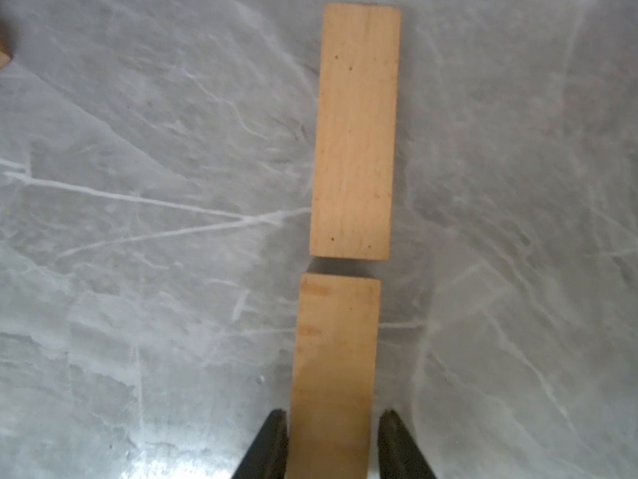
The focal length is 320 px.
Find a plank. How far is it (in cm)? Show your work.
Pixel: (359, 54)
Edges: (349, 257), (363, 5)
Apparent span = sqrt((363 - 349)^2 + (257 - 5)^2) = 252 px
Actual span: about 7.5 cm
Depth = focal length * actual span / apparent span = 320 * 7.5 / 252 = 9.5 cm
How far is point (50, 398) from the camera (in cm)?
10.9
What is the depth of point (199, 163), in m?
0.11
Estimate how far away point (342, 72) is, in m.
0.10
